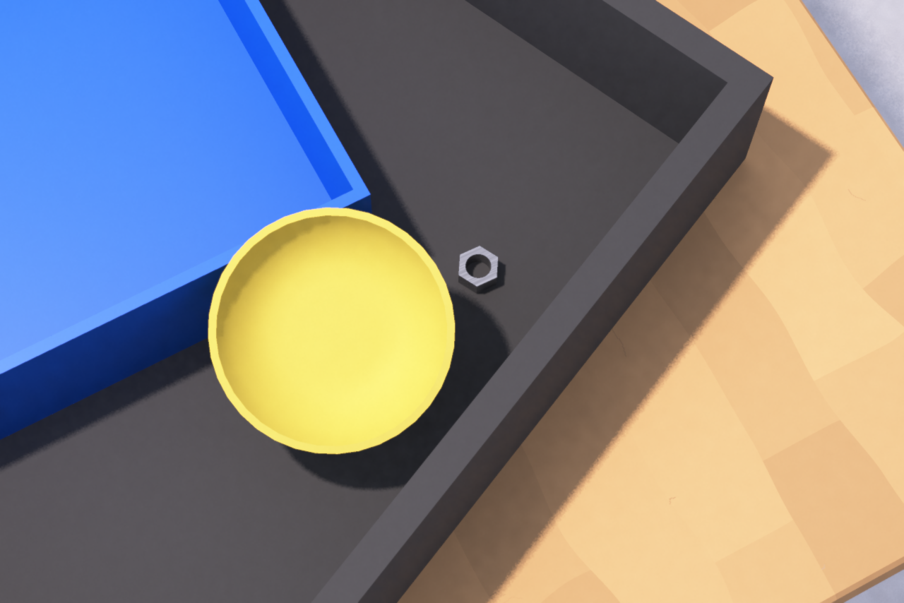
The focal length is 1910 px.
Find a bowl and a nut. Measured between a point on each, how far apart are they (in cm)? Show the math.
Bowl: at (331, 330), depth ≈ 75.8 cm
Nut: at (477, 257), depth ≈ 80.7 cm
Gap in the image plane ≈ 6.6 cm
Depth gap = 80.7 − 75.8 = 4.9 cm
Straight-line distance = √(gap in the image plane² + depth gap²) = √(6.6² + 4.9²) = 8.2 cm
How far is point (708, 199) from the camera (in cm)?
81.3
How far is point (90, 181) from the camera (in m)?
0.820
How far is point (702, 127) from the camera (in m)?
0.755
